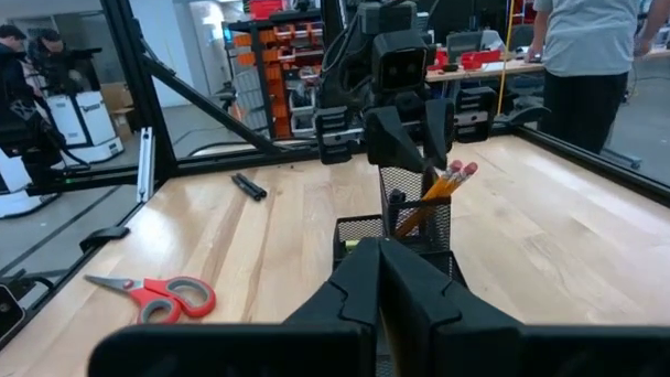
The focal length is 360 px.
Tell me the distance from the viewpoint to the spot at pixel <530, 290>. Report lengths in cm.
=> 32 cm
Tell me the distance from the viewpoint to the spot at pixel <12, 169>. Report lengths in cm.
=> 250 cm
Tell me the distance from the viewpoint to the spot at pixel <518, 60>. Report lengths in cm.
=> 229 cm
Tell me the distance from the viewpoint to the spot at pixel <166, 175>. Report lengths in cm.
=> 70 cm
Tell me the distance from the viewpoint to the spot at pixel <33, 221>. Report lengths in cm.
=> 254 cm
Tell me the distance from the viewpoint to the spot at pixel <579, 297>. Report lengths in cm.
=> 30 cm
